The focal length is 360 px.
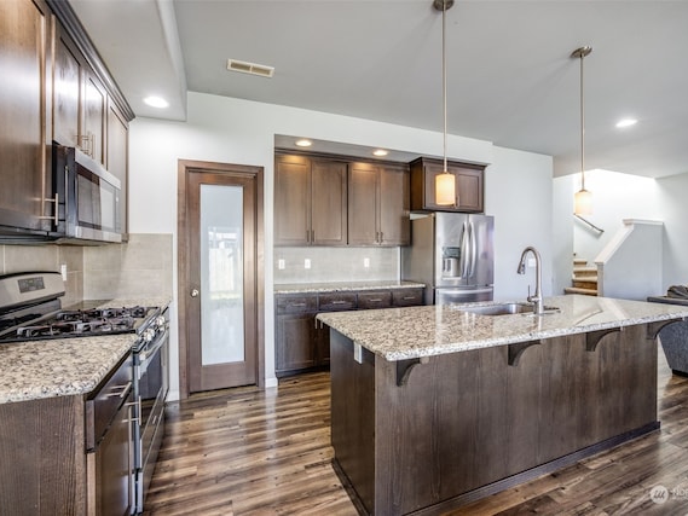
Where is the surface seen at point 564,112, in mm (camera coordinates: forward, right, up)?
(3654, 2300, 1514)

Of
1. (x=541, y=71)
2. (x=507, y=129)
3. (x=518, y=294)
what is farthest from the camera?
(x=518, y=294)

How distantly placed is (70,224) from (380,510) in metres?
1.91

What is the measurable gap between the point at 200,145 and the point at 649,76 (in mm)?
3845

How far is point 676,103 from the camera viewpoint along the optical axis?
11.2 ft

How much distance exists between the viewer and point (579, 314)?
6.81 feet

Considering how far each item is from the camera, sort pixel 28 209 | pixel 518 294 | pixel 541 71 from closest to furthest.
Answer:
1. pixel 28 209
2. pixel 541 71
3. pixel 518 294

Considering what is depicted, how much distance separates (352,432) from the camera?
185 centimetres

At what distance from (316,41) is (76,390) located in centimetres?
242

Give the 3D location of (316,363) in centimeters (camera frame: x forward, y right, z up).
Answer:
(373, -28, -110)

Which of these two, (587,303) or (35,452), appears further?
(587,303)

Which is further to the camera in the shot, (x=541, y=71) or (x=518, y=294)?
(x=518, y=294)

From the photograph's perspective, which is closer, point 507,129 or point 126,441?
point 126,441

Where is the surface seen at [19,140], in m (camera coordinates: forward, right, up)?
(1.38, -1.23, 0.44)

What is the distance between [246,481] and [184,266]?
71.5 inches

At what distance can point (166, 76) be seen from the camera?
2.32 m

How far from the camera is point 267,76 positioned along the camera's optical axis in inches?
115

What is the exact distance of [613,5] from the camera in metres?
2.06

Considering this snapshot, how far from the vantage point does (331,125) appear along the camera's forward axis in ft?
11.9

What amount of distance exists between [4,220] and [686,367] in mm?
5207

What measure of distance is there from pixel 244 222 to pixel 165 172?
2.53 feet

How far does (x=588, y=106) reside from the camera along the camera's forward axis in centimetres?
347

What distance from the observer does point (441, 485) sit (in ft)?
5.67
